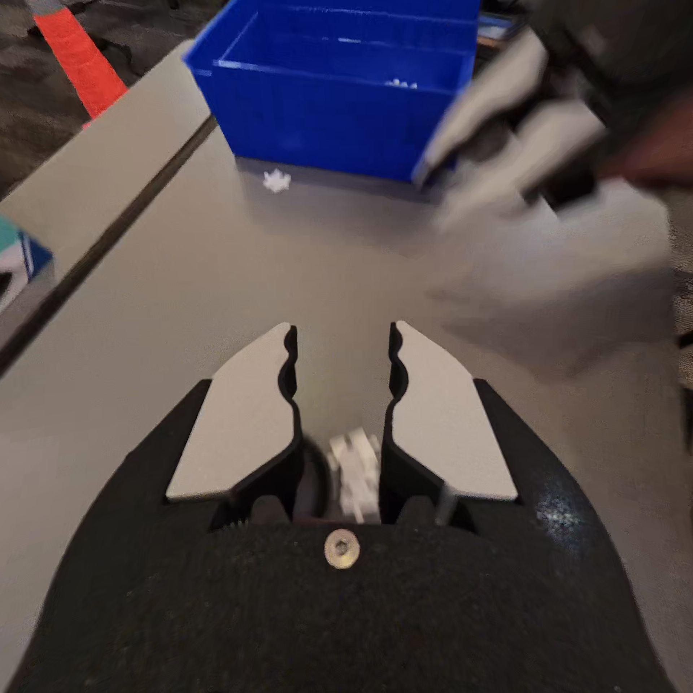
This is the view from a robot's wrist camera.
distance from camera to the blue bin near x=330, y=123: 314 mm.
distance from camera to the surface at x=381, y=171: 353 mm.
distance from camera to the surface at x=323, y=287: 301 mm.
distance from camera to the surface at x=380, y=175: 358 mm.
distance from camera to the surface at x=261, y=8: 384 mm.
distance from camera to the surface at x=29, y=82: 1660 mm.
